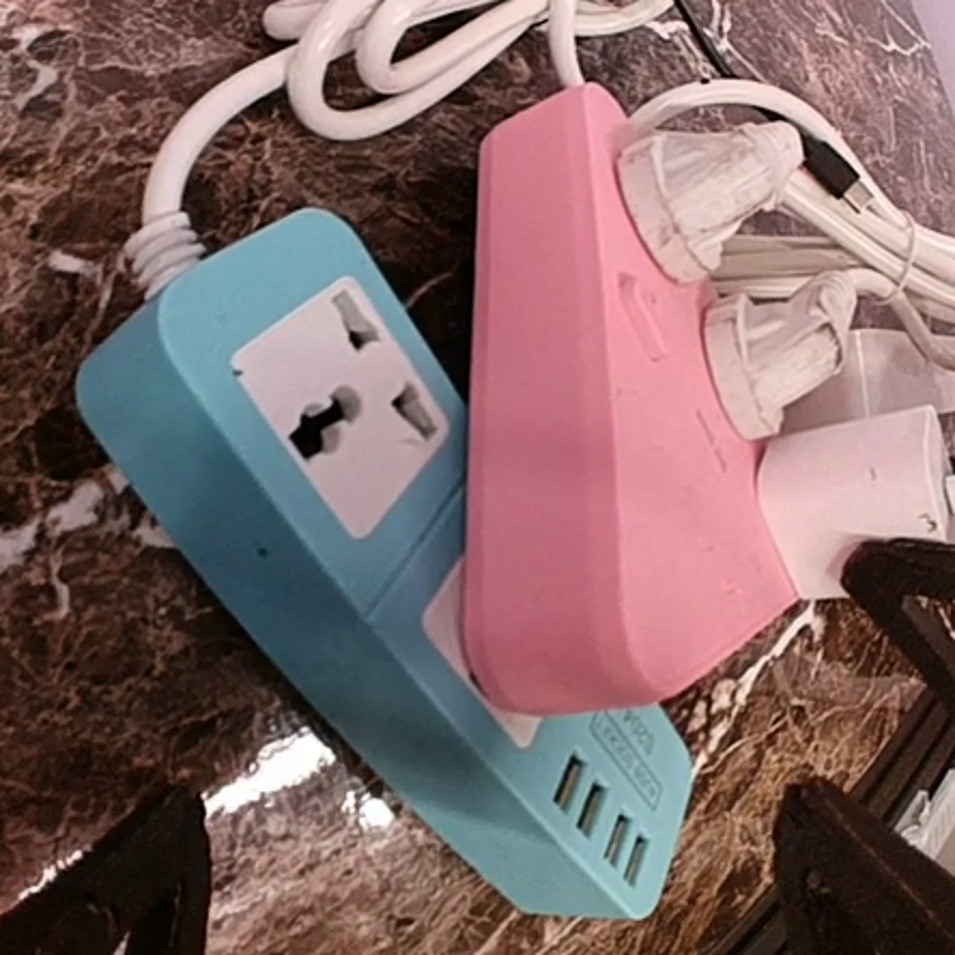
- find the forward offset of the teal adapter at (274, 405) from the fingertips along the gripper's axis
[millimeters] Return JSON.
- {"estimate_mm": 34}
- Do you need to move left to be aligned with the white plug at (771, 351)? Return JSON.
- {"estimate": false}
- What forward distance along the gripper's pointing direction separates the fingertips from the white adapter at (846, 482)? [millimeters] Return JSON.
- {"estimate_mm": 71}
